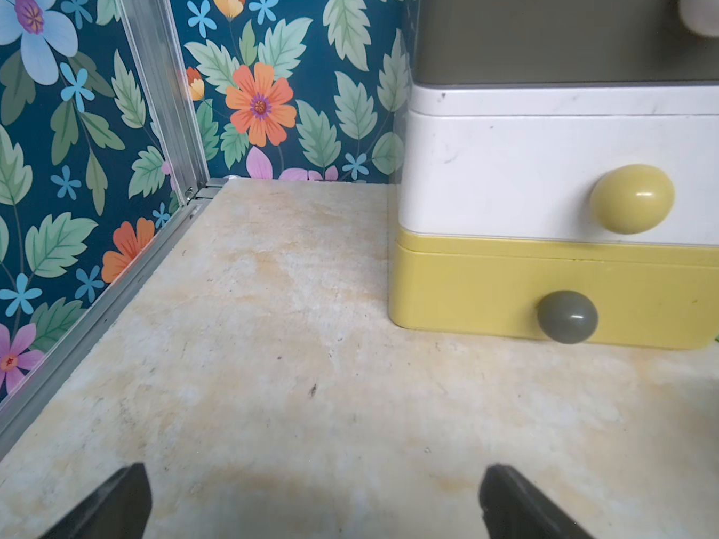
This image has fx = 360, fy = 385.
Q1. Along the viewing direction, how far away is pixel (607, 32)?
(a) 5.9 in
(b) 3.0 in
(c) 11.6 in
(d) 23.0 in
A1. (a)

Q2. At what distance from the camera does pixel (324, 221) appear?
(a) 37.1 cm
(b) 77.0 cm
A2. (a)

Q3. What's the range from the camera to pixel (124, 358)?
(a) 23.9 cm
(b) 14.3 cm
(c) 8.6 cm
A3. (a)

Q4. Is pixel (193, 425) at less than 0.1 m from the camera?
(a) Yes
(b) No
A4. (b)

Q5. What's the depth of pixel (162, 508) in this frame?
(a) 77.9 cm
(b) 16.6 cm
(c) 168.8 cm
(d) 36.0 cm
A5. (b)

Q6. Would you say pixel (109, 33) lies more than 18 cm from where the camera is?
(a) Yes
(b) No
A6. (a)

